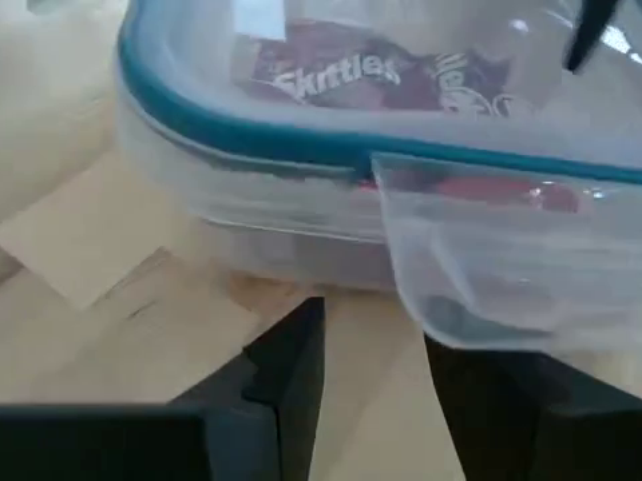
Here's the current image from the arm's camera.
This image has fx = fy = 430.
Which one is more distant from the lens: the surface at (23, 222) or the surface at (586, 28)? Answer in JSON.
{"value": "surface at (23, 222)"}

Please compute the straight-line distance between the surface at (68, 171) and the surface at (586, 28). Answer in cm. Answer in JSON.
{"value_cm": 16.9}

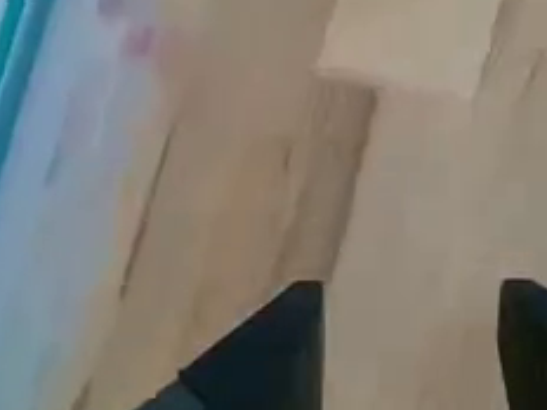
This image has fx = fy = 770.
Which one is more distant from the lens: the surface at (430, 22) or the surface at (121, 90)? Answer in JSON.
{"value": "surface at (121, 90)"}

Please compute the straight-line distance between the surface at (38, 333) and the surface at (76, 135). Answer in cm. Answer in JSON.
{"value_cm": 5.7}

